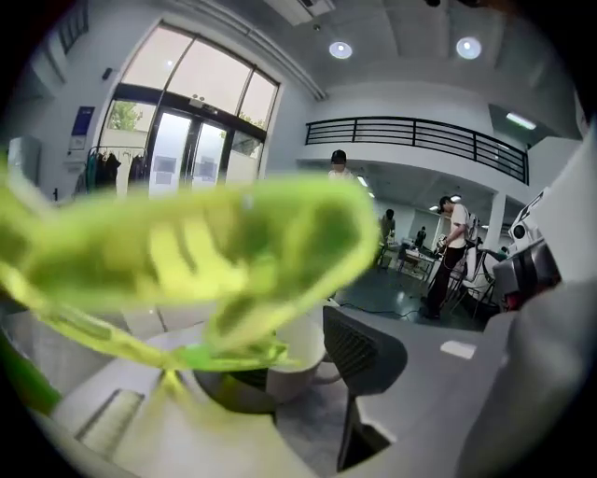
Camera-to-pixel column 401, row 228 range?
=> 20.7 feet
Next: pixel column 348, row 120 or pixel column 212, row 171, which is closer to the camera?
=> pixel column 212, row 171
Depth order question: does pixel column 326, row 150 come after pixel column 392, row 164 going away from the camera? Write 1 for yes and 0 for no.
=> 1
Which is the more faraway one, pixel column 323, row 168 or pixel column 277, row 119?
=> pixel column 323, row 168
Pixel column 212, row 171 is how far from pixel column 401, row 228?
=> 26.8 feet
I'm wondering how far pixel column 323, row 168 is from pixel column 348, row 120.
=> 6.0 feet
